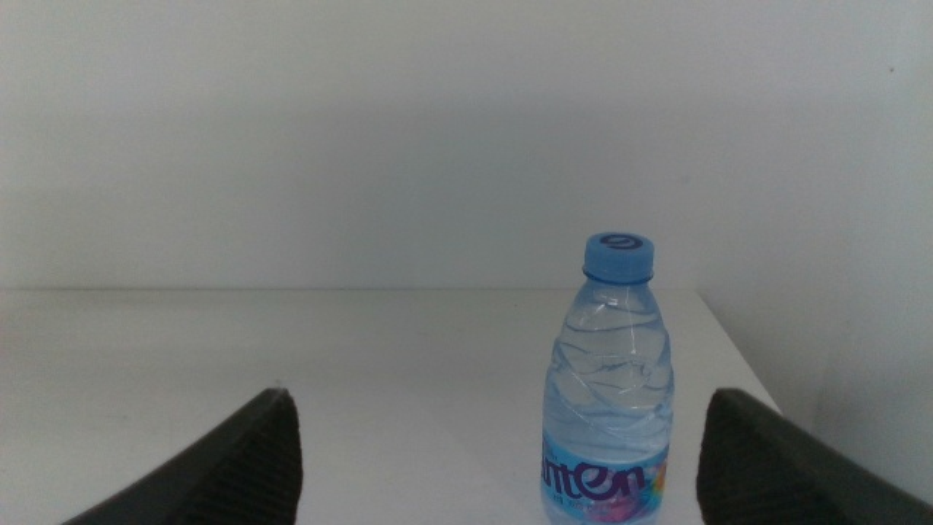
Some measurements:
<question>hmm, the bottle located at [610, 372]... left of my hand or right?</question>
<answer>right</answer>
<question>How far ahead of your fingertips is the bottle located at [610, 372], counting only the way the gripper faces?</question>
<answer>16.8 centimetres</answer>
